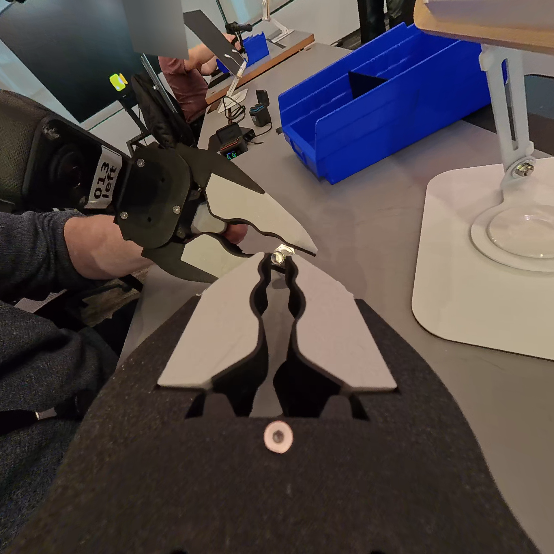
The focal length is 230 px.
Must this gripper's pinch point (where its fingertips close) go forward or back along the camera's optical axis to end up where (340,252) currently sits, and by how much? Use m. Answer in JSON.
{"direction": "forward", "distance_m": 0.142}

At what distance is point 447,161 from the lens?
30.7 cm

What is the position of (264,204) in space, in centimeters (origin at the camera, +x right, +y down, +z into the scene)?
(-0.9, -5.0, 16.2)

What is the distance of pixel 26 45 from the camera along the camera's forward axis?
8.096 ft

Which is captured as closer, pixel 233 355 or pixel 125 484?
pixel 125 484

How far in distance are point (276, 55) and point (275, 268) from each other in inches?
73.71

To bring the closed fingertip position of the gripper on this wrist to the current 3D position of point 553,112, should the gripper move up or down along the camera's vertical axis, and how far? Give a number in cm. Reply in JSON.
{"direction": "up", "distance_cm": 19.0}

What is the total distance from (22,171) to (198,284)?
26.8cm

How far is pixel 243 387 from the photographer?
2.77 inches

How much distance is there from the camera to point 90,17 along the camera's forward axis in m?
2.401

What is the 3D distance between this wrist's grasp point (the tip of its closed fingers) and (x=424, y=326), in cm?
14.4

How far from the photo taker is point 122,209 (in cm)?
17.3

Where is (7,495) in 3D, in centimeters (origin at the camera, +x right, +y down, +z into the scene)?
(-20.9, 16.9, 18.0)

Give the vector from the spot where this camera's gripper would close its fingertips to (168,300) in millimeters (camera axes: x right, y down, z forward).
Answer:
(-169, 48, 217)

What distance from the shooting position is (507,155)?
0.730ft

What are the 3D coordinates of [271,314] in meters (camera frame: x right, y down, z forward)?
(-0.006, 0.044, 0.269)

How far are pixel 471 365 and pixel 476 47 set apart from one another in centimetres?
36.8

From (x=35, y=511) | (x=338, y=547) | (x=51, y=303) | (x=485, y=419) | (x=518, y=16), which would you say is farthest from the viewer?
(x=51, y=303)

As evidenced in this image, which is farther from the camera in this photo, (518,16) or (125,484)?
(518,16)

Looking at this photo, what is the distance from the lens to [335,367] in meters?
0.067

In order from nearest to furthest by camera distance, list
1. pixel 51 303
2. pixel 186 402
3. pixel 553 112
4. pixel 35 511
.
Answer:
1. pixel 186 402
2. pixel 35 511
3. pixel 553 112
4. pixel 51 303

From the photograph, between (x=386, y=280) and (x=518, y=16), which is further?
(x=386, y=280)

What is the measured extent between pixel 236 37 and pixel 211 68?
0.307 m

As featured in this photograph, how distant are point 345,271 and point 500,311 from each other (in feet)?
0.431

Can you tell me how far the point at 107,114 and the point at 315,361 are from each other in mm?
5340

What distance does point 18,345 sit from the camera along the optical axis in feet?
0.814

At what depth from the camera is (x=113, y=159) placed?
15.0 cm
